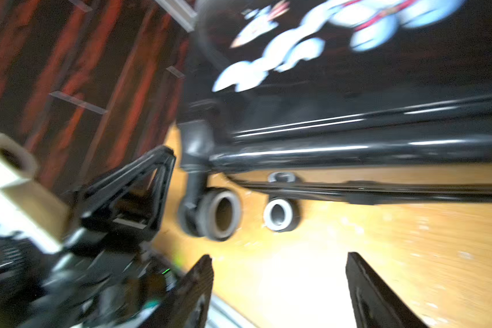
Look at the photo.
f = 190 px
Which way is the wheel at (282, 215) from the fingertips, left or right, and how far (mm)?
right 16 mm
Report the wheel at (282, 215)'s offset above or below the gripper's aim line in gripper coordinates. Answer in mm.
down 156 mm
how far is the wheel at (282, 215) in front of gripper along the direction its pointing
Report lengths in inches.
7.8 in
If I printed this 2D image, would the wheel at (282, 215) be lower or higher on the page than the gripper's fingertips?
higher
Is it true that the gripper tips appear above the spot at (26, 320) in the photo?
yes
